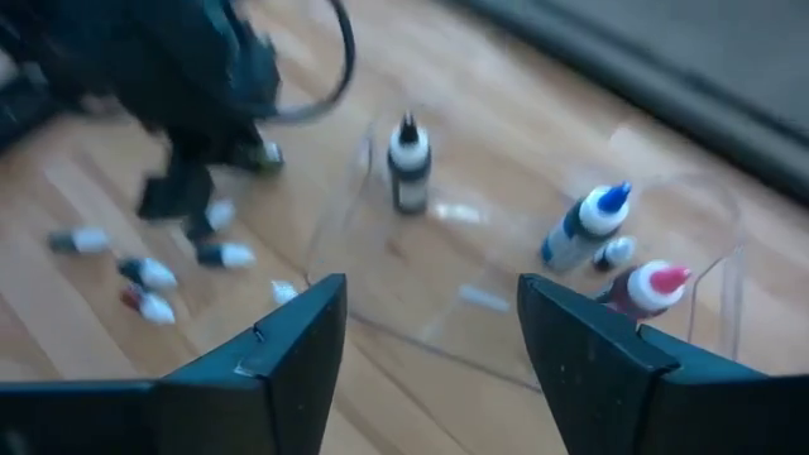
[INFO] axial distance tip to the bottle @ x=588, y=226 (m): 0.17
[INFO] side shift to align with the bottle @ x=588, y=226 (m): 0.12 to the right
